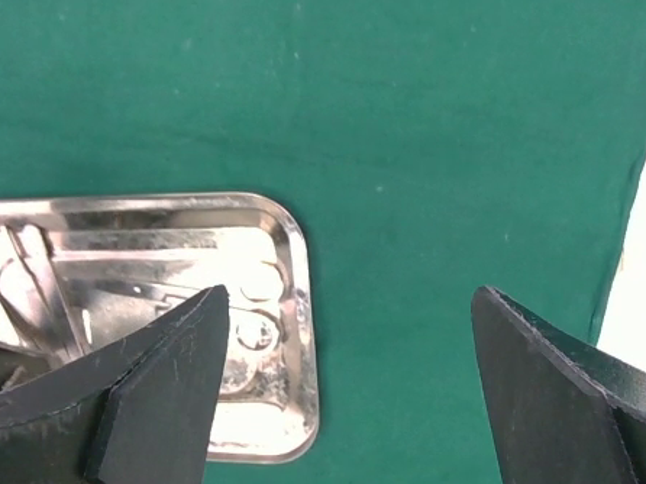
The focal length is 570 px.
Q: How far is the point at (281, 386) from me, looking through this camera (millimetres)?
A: 343 millimetres
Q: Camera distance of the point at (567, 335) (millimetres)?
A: 105 millimetres
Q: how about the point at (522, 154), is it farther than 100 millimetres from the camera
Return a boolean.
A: true
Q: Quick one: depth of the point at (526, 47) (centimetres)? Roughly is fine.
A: 27 centimetres
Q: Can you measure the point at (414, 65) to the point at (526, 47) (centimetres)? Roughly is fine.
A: 6 centimetres
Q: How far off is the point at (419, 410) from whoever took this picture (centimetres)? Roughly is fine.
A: 33 centimetres
